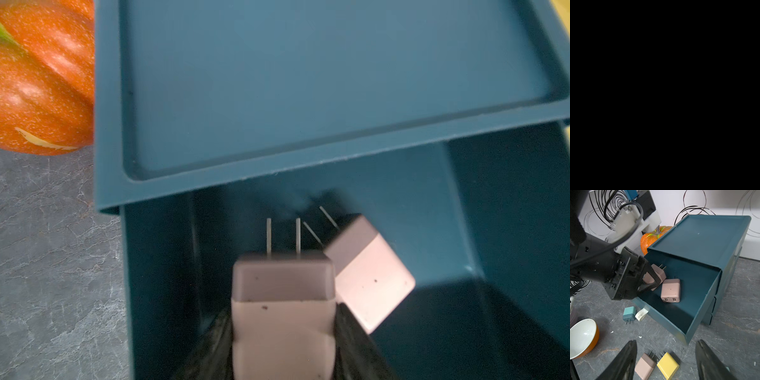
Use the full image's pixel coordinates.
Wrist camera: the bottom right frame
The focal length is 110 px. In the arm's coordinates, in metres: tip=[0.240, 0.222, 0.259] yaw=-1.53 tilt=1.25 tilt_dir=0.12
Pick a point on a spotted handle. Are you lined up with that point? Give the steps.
Spotted handle: pixel (570, 304)
Spot straight below the gripper: (688, 378)
Offset right in the image ≈ -0.382 m
Offset up in the image ≈ 0.186 m
Image right, in the arm's axes = (cos(yaw), sin(yaw)) = (cos(-1.53), sin(-1.53)) = (0.041, -0.999)
Image up, in the arm's axes = (-sin(yaw), cos(yaw)) = (0.999, 0.041)
Move = offset right × image right + offset up × image up = -0.382 × (0.041, -0.999) + 0.186 × (0.999, 0.041) = (0.170, 0.389) m
Goal = tip + move = (0.240, 0.222) + (0.170, 0.389) = (0.410, 0.611) m
Length of the move = √(0.170² + 0.389²) = 0.425 m
Lined up (within 0.02 m)? 0.425 ≥ 0.02, so no
